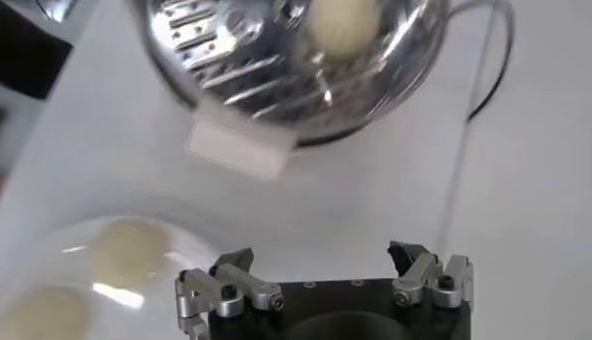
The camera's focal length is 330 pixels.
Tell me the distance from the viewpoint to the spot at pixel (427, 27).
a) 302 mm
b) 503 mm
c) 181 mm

a

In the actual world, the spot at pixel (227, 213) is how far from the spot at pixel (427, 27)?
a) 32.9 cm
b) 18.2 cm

a

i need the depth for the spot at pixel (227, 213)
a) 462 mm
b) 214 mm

a

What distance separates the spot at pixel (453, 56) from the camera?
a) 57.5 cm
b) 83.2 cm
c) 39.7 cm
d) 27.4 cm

a

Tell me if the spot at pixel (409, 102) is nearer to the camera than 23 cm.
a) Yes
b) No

b

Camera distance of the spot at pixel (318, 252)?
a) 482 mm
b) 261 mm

a

